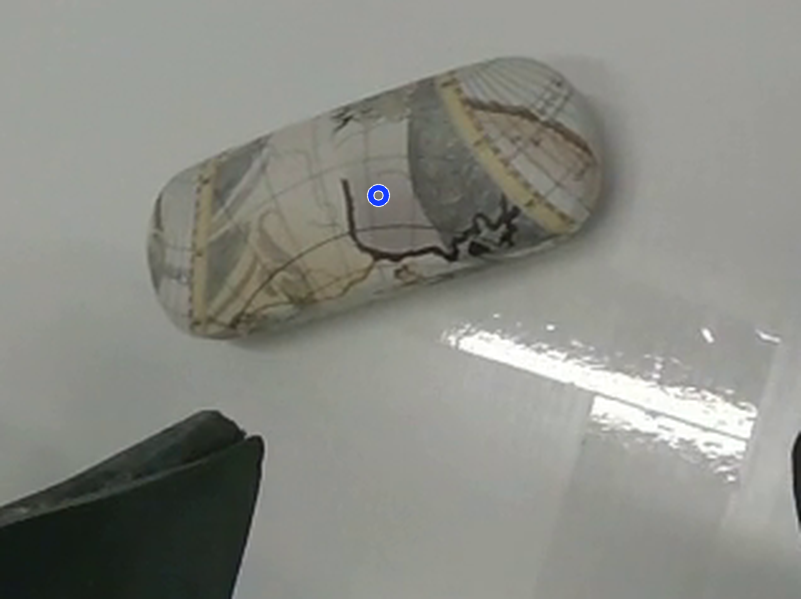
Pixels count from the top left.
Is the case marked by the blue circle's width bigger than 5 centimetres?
yes

